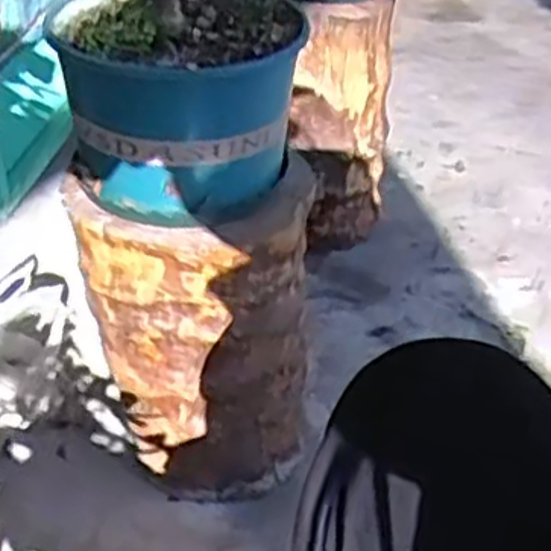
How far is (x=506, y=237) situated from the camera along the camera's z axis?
50.57 inches

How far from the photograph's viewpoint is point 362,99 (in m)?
1.128

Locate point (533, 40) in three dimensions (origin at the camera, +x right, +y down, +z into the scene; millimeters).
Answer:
(514, -468, 1857)

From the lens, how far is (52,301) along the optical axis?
115.2cm

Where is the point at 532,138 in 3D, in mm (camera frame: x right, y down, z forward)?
(413, -220, 1506)

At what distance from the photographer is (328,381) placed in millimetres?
1079

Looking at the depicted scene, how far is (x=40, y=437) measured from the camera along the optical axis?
3.241 ft

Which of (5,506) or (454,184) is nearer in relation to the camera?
(5,506)

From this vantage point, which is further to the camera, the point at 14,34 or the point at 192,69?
the point at 14,34

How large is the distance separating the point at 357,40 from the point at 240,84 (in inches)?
16.79

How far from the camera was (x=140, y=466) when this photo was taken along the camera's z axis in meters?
0.951

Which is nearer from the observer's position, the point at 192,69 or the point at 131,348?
the point at 192,69

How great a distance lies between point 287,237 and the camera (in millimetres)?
795

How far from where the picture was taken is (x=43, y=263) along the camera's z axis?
123.5 centimetres

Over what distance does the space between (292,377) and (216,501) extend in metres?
0.150

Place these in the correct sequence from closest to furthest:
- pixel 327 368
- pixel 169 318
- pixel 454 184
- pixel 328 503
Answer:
pixel 328 503 < pixel 169 318 < pixel 327 368 < pixel 454 184

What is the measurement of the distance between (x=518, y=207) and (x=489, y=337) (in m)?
0.278

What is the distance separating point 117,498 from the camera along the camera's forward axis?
938 mm

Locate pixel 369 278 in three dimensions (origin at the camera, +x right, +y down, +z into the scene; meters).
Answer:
(0.120, 0.004, 1.207)

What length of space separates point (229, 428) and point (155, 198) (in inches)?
9.77

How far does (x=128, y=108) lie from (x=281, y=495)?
428mm

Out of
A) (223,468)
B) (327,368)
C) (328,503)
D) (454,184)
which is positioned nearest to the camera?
(328,503)

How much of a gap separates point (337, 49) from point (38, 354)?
18.92 inches
